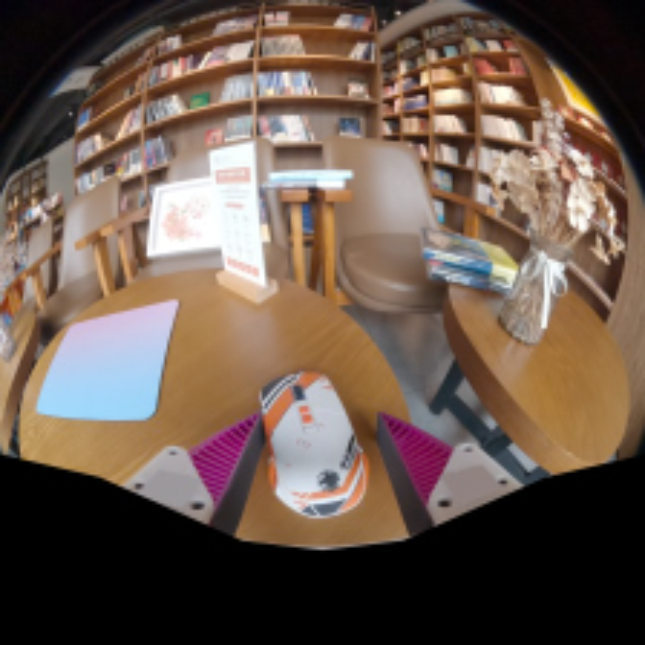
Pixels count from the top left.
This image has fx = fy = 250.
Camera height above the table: 19.1 centimetres
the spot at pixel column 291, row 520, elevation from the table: 0.0 centimetres
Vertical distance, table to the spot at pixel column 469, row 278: 1.6 centimetres
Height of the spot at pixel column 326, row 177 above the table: 12.4 centimetres
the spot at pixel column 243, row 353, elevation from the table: 0.0 centimetres
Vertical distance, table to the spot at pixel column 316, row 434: 4.5 centimetres
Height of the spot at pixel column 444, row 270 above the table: 2.0 centimetres
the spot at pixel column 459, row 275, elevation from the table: 1.7 centimetres
